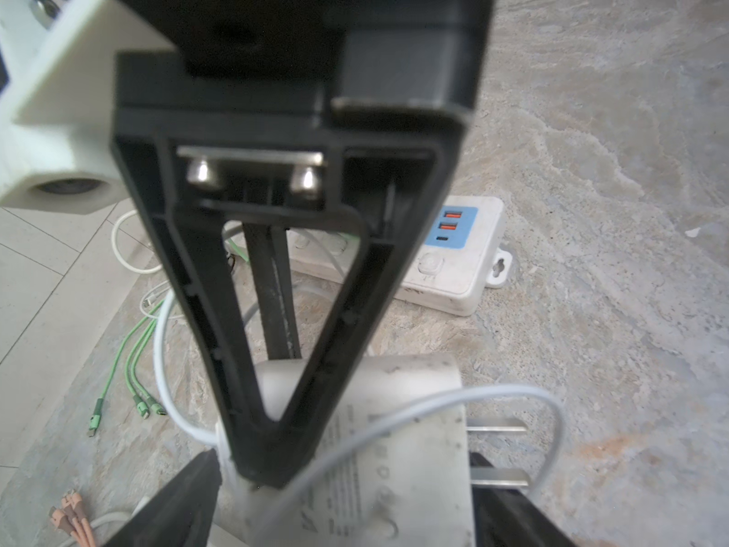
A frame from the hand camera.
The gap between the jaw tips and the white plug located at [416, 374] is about 4 centimetres.
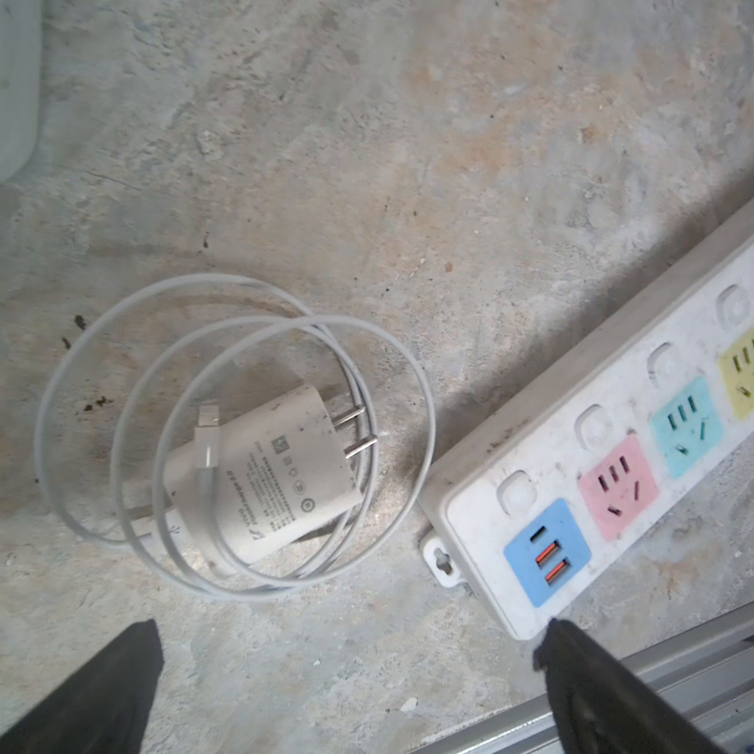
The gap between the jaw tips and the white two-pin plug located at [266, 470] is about 7 centimetres.
